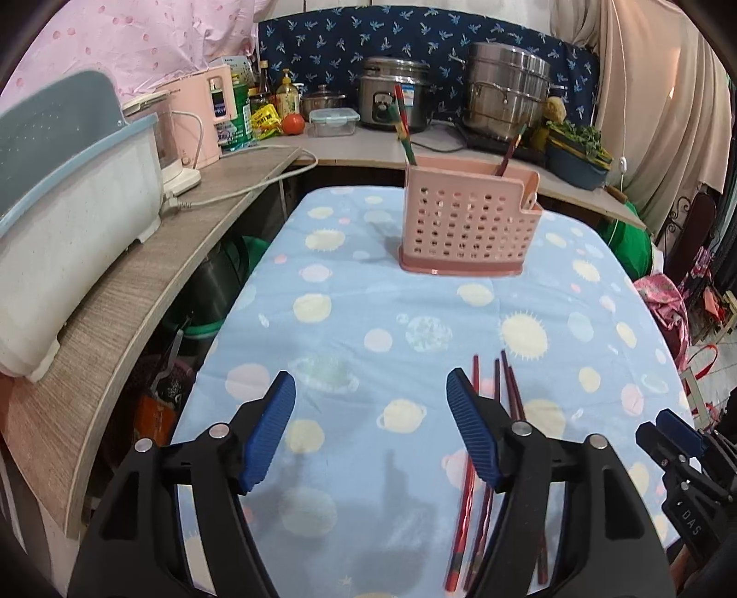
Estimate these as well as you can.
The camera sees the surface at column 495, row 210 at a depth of 0.303m.
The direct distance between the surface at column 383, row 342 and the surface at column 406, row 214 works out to 0.157m.
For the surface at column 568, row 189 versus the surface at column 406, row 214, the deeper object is the surface at column 568, row 189.
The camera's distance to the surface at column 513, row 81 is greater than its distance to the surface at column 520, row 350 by 0.261m.
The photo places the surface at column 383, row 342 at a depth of 0.299m.
